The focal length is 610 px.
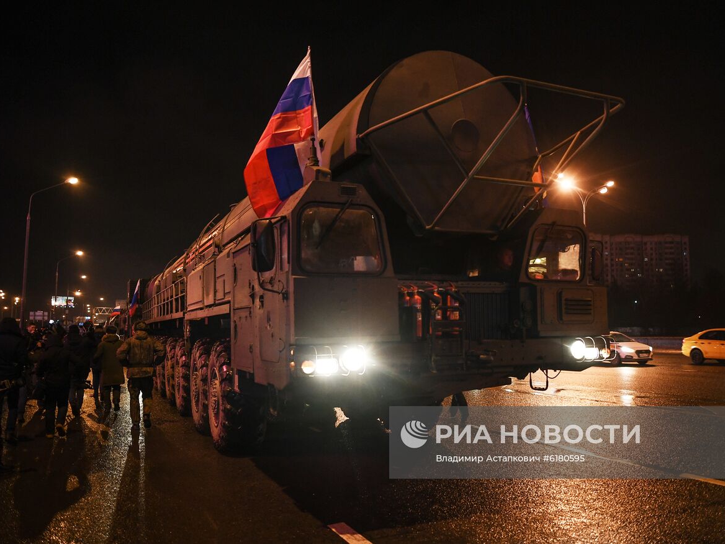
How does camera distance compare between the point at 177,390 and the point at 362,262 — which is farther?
the point at 177,390

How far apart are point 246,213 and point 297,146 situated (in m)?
1.64

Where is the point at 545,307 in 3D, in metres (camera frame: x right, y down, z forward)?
(1.97, 0.38, 6.47)

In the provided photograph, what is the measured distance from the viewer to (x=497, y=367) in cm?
606

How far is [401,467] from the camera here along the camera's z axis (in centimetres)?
660

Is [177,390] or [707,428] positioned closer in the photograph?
[707,428]

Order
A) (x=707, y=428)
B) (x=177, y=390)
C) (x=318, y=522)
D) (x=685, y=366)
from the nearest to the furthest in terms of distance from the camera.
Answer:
(x=318, y=522)
(x=707, y=428)
(x=177, y=390)
(x=685, y=366)

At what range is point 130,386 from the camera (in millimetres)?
9812

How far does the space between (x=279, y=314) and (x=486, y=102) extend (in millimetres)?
3303

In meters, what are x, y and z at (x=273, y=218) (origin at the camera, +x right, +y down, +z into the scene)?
(-0.84, -0.50, 5.80)

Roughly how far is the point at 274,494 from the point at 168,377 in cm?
734

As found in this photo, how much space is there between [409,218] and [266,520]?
10.3ft

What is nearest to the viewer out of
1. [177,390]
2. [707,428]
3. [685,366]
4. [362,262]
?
[362,262]

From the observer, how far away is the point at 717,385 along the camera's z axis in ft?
47.2

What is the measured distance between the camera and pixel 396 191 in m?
6.16

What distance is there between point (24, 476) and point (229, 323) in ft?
9.39

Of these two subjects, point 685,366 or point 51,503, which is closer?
point 51,503

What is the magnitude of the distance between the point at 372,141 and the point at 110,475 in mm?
4456

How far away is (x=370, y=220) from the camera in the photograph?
583 cm

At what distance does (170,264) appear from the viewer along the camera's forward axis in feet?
51.5

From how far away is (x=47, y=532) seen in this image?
4779 millimetres

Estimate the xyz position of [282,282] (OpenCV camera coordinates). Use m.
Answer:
(-0.72, 0.09, 5.56)

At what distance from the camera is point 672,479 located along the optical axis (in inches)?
229
